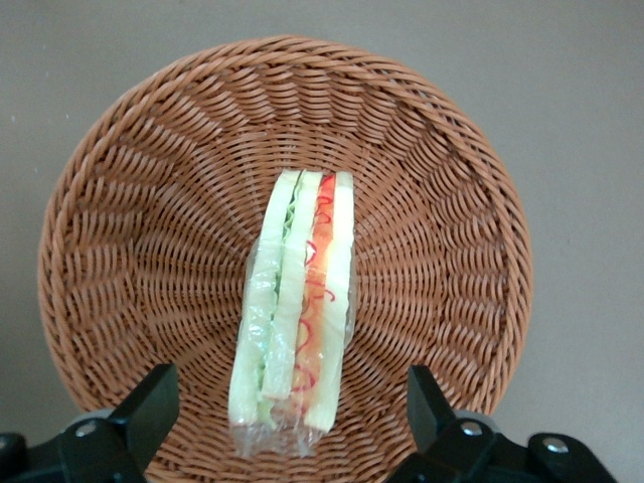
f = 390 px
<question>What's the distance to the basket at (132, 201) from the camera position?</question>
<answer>0.252 m</answer>
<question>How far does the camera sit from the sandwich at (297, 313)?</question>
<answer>0.184 m</answer>
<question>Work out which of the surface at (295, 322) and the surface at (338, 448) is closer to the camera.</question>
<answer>the surface at (295, 322)</answer>
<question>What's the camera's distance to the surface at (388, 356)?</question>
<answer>0.280 m</answer>
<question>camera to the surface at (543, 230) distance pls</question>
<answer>0.288 m</answer>
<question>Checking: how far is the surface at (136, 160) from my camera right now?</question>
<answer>0.236 m</answer>
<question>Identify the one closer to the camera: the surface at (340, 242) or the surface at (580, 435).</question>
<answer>the surface at (340, 242)</answer>
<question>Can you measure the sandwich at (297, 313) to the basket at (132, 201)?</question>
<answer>0.144 m</answer>
